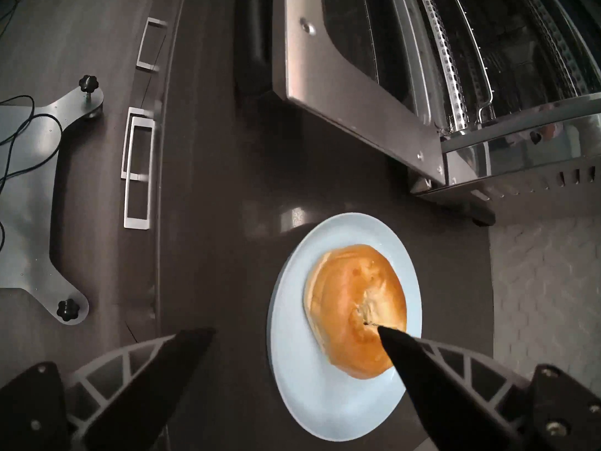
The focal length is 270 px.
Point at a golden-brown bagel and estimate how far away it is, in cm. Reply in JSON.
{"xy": [355, 294], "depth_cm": 18.2}
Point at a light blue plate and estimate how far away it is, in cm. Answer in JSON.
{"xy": [337, 407], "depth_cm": 21.4}
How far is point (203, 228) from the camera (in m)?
0.163
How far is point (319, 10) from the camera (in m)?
0.132
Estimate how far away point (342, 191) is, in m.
0.241
